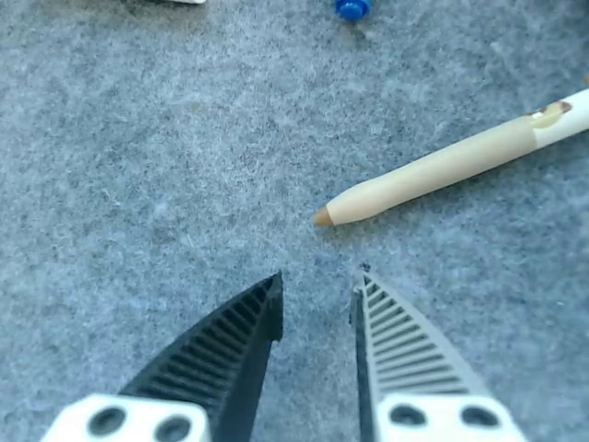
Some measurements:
- Can you tell if the spot at (363, 75) is closer to the camera than the spot at (58, 44)? Yes or no?
- yes
- I'm checking: the spot at (66, 249) further than 90 millimetres from the camera? Yes or no?
- yes
- Please tell me the depth of the spot at (542, 84) as seen from the camera. Report lengths in mm.
- 146 millimetres
- what depth is the spot at (457, 105) at
Report lengths in mm.
- 151 millimetres
- how far away is the spot at (38, 272) from the spot at (177, 19)
Report lengths in mm.
- 119 millimetres
- How far is the spot at (177, 19) from where the picture was taken, in mm?
- 175 millimetres
- what depth is the spot at (38, 272) at
Report lengths in mm.
- 172 millimetres
